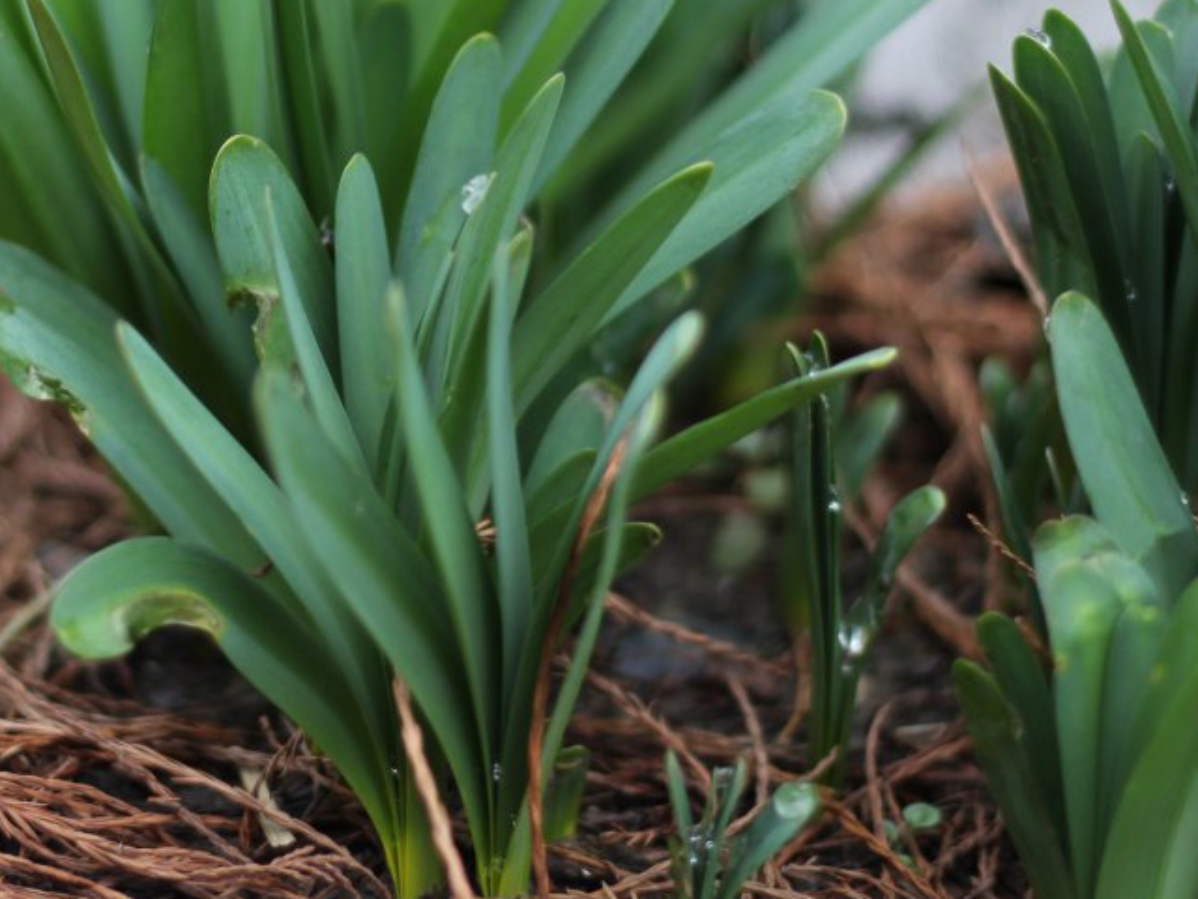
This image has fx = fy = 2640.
depth of the clump of green leaves seen at (x=822, y=566): 0.560 m
distance the clump of green leaves seen at (x=822, y=566) to the strap-shaped leaf seen at (x=384, y=585): 0.110 m
3D dist point (x=957, y=564) to point (x=401, y=622): 0.224 m
the strap-shaped leaf seen at (x=384, y=585) distance from viewpoint: 0.502 m
deeper of point (x=401, y=622) and point (x=957, y=564): point (x=957, y=564)
distance point (x=1170, y=735) to point (x=173, y=152): 0.250 m
point (x=173, y=152) depth from viewpoint: 0.596 m
point (x=1170, y=735) distance to camera: 0.477 m
